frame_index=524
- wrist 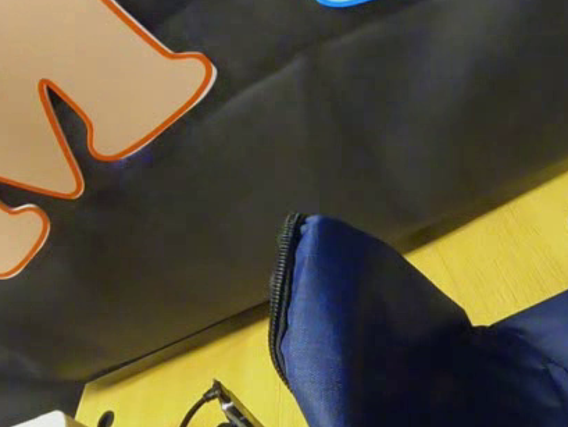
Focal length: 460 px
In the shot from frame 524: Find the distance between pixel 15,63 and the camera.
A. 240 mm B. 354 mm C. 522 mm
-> B. 354 mm
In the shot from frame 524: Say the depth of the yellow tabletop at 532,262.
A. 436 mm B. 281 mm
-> A. 436 mm
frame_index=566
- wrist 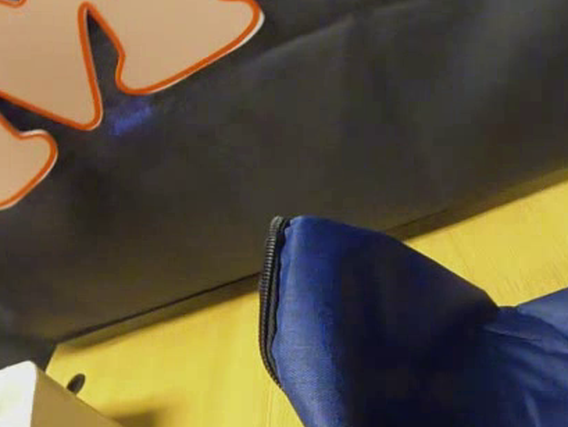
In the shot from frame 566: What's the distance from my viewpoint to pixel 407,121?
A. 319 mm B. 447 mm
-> B. 447 mm
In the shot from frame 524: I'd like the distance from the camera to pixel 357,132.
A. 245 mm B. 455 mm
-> B. 455 mm
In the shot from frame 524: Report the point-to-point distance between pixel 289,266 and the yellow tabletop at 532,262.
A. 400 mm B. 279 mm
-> A. 400 mm
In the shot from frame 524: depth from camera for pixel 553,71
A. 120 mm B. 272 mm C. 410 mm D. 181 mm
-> C. 410 mm
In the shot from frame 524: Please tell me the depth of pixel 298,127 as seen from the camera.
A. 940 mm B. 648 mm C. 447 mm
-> C. 447 mm
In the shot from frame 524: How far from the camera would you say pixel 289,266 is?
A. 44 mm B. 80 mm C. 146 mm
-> C. 146 mm
